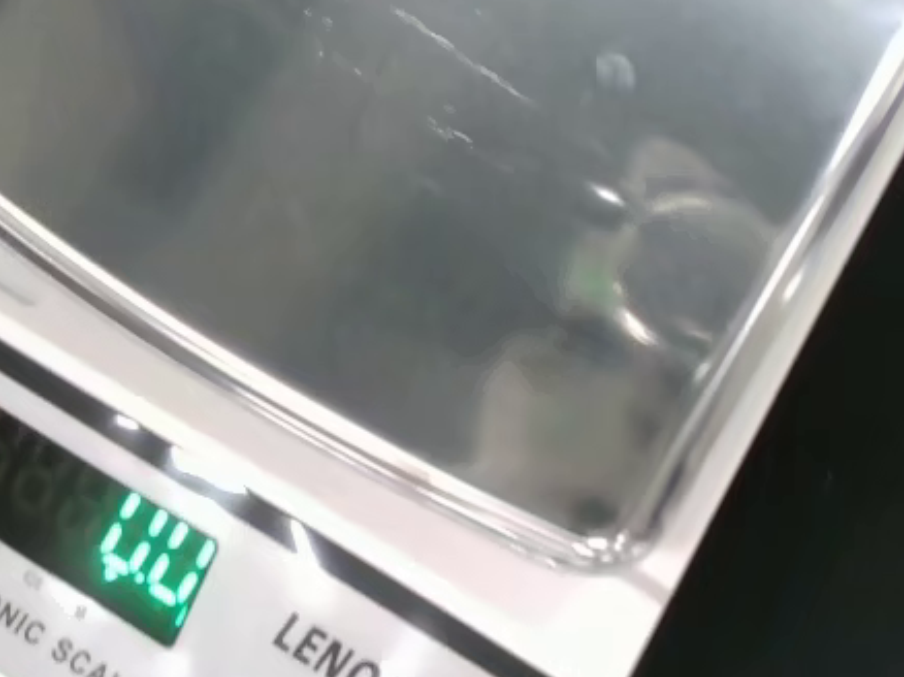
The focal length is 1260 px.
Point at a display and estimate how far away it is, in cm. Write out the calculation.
Position in the image: (106, 539)
Opposite edges: (15, 550), (75, 456)
Size in pixels = √((75 − 15)² + (550 − 456)²) = 112 px
Real size ≈ 2.4 cm
Depth = focal length × real size ÷ size in pixels = 1260 × 2.4 ÷ 112 = 27.0 cm
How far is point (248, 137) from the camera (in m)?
0.255
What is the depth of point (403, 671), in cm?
24.1
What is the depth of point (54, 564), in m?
0.258
